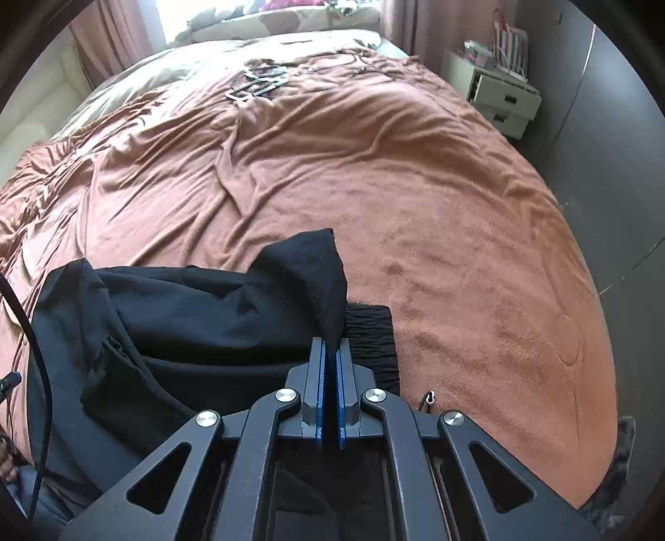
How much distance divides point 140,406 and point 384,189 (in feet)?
1.037

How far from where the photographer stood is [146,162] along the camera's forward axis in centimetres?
35.7

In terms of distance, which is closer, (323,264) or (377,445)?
(377,445)

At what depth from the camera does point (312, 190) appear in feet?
0.954

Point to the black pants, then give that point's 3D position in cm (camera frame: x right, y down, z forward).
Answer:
(199, 316), at (-8.6, 2.3, 15.8)

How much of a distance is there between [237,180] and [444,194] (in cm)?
25.4

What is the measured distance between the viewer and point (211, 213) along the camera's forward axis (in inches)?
10.98

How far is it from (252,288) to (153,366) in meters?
0.090

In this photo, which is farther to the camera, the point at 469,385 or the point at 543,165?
the point at 543,165

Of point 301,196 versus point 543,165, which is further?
point 543,165

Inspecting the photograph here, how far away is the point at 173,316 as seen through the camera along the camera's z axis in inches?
6.17

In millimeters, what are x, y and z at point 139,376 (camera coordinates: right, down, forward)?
(-132, 66, 138)

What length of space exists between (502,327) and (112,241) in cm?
47.2

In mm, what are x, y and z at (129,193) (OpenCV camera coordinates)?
(-336, -146, 329)

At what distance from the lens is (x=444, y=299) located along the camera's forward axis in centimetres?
21.6

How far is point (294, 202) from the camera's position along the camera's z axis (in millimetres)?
282

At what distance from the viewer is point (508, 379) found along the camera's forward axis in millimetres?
169

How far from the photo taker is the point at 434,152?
30.2cm
